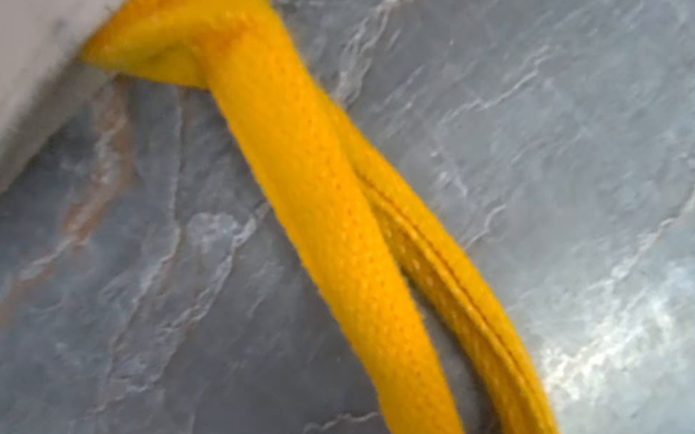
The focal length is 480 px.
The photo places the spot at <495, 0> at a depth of 96 mm.
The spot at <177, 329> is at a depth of 101 mm.
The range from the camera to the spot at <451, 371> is 99 mm.
